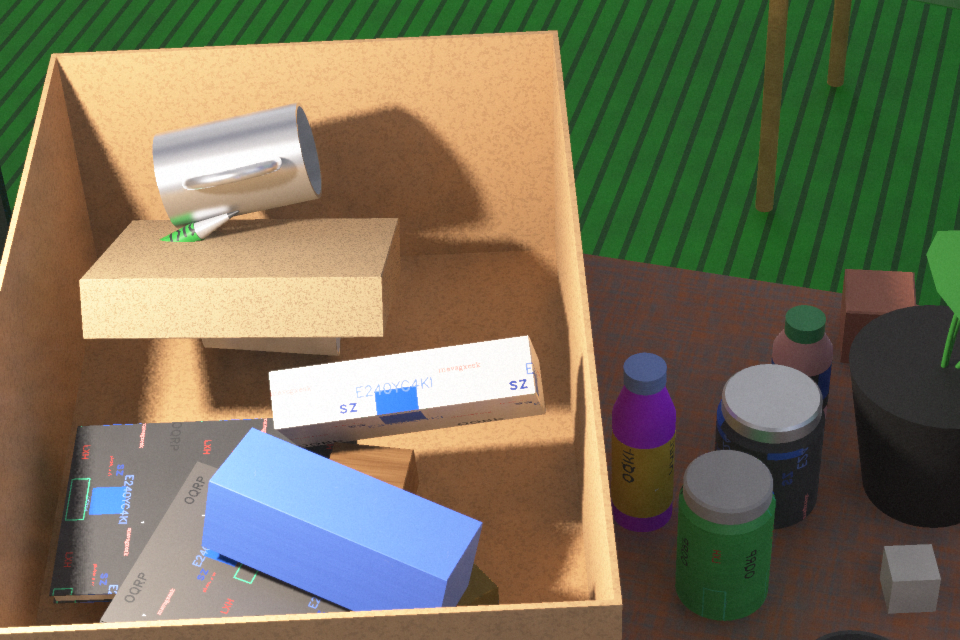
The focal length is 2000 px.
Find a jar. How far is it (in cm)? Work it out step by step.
Location: (724, 535)
Edge pixels: (721, 620), (729, 450)
Size in the image = sqrt((729 - 721)^2 + (620 - 450)^2) = 170 px
True size: about 12.2 cm
Distance from the camera = focal length * true size / size in the image = 2000 * 12.2 / 170 = 143.5 cm
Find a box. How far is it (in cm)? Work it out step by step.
Location: (408, 392)
Edge pixels: (273, 411), (540, 374)
Size in the image = sqrt((540 - 273)^2 + (411 - 374)^2) = 270 px
True size: about 17.9 cm
Distance from the camera = focal length * true size / size in the image = 2000 * 17.9 / 270 = 132.6 cm
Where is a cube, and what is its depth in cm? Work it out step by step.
Location: (910, 578)
Edge pixels: (909, 545), (911, 612)
Size in the image = sqrt((911 - 909)^2 + (612 - 545)^2) = 67 px
True size: about 4.6 cm
Distance from the camera = focal length * true size / size in the image = 2000 * 4.6 / 67 = 137.3 cm
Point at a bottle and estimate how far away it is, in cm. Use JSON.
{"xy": [643, 446], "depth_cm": 140.7}
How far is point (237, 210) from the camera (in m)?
1.490
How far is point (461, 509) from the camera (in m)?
1.483
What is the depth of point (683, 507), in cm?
135.2
